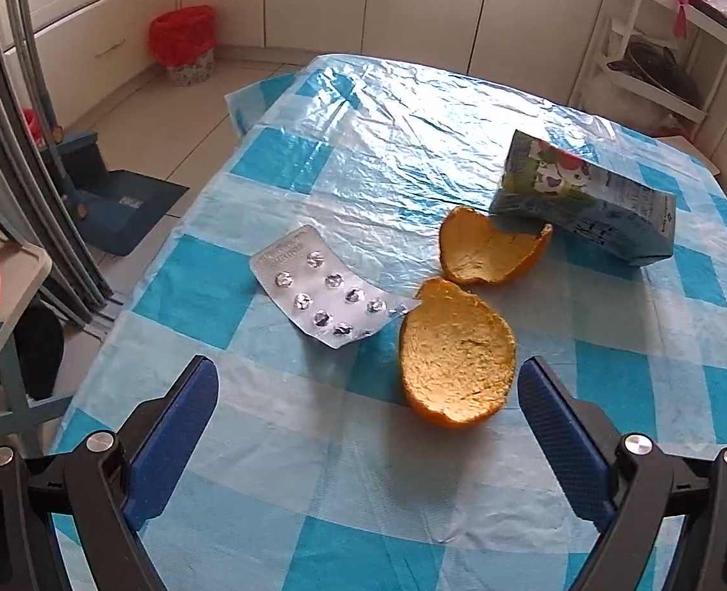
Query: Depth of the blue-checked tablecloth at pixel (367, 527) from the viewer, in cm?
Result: 13.4
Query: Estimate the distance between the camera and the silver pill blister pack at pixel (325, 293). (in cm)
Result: 19.5
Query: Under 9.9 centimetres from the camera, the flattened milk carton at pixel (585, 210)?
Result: No.
